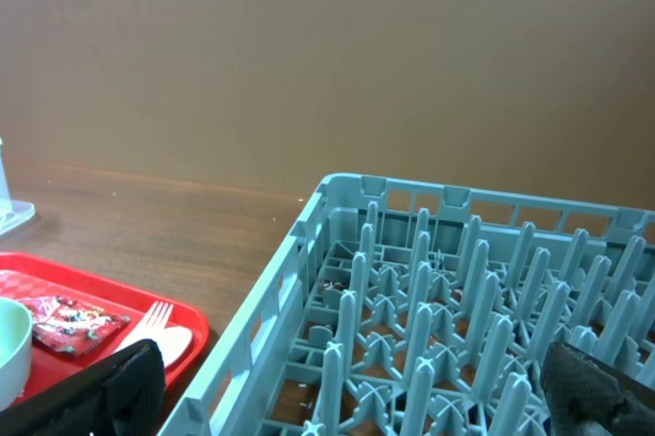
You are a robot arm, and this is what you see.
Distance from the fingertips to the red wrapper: 34.8 centimeters.
